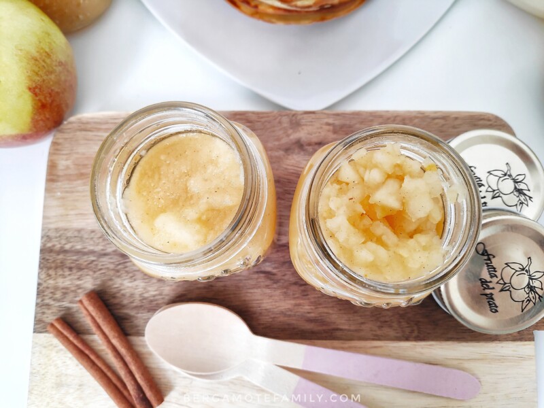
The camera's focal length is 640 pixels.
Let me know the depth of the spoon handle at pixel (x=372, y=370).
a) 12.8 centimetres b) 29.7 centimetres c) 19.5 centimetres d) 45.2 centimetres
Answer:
b)
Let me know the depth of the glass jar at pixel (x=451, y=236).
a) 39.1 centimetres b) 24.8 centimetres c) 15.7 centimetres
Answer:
b)
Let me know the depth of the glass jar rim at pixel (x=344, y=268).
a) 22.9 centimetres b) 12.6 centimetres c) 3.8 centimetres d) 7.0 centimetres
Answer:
a)
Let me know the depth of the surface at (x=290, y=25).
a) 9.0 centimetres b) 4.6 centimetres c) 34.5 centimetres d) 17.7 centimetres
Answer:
c)
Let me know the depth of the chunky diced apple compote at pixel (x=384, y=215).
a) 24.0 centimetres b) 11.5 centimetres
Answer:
a)
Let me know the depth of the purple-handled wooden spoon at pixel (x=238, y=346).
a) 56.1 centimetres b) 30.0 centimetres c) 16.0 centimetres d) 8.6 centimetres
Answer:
b)
